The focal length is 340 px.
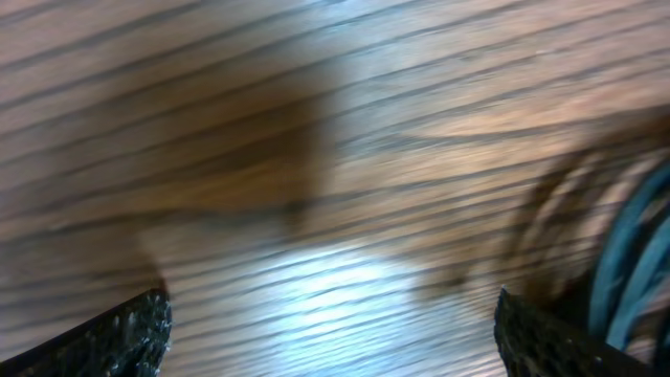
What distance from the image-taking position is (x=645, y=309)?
0.432 feet

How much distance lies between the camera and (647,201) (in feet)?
0.382

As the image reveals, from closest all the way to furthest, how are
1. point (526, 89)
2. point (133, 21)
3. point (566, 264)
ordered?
point (133, 21) < point (526, 89) < point (566, 264)

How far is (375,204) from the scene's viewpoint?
0.325 feet

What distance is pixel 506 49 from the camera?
0.092 m

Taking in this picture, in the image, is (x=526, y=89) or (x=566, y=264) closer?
(x=526, y=89)

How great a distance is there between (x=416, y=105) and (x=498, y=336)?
0.223ft

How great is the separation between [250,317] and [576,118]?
0.379 feet

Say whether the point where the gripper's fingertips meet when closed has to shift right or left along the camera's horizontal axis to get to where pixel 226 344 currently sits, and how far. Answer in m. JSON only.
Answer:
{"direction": "left", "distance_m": 0.033}

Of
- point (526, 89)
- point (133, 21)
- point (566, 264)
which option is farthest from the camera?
point (566, 264)

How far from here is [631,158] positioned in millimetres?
110

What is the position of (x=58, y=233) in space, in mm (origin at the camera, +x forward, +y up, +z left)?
(86, -11, 71)

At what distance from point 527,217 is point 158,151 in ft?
0.363

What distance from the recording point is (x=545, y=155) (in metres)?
0.104

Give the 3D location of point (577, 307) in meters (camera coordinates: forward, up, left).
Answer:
(0.125, -0.044, -0.090)

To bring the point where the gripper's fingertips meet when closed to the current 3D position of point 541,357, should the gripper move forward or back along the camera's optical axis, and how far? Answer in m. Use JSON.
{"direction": "back", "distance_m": 0.020}

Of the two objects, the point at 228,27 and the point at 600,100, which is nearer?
the point at 228,27

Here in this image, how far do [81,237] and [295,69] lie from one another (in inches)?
2.77

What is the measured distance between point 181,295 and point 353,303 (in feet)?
0.168

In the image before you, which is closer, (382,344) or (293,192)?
(293,192)

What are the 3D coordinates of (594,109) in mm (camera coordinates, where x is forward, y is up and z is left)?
(102, 24, -78)

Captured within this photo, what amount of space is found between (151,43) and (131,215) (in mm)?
43

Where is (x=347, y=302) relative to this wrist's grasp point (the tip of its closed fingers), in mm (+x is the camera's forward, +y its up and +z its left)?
(13, -2, -4)

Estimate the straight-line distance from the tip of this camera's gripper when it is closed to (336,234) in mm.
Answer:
21

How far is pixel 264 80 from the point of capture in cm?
8.4

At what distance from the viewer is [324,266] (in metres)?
0.102

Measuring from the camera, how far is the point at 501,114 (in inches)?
3.83
